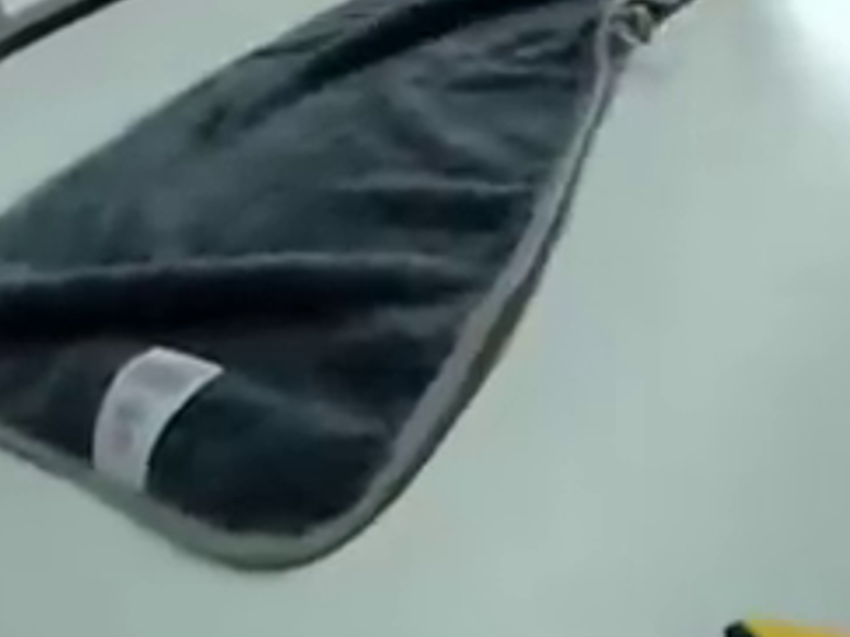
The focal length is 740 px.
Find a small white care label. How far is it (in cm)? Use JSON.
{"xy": [152, 386], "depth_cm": 24.1}
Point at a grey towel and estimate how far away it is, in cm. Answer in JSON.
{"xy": [246, 313], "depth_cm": 26.8}
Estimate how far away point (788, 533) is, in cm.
15.5
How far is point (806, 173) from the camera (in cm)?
27.3
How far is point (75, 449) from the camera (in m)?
0.24
